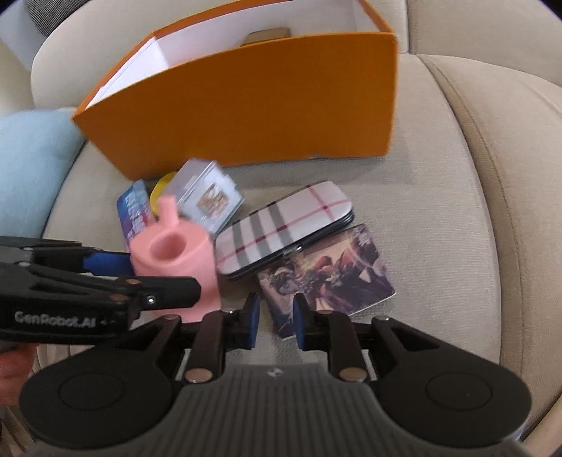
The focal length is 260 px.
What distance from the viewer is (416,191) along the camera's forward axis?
8.21 inches

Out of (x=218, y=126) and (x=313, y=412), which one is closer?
(x=313, y=412)

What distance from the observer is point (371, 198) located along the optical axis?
217 mm

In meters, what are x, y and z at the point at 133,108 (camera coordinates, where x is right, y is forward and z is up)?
(-0.126, 0.184, 0.111)

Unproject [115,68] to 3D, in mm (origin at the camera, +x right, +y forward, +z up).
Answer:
(-194, 220, 200)

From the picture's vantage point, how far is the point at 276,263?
0.585 feet

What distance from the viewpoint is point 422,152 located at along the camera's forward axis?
0.726 feet

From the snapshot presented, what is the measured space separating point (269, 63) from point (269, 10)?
0.202 meters

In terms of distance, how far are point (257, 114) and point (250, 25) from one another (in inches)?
8.04

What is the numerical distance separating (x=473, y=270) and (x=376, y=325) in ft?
0.511

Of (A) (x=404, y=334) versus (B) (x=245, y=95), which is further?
(B) (x=245, y=95)

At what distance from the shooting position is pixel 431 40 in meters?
0.302

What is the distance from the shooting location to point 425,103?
0.801ft

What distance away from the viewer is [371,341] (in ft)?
0.271

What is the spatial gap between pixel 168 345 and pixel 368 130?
0.213 meters

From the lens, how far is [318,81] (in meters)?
0.166

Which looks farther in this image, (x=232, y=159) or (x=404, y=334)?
(x=232, y=159)
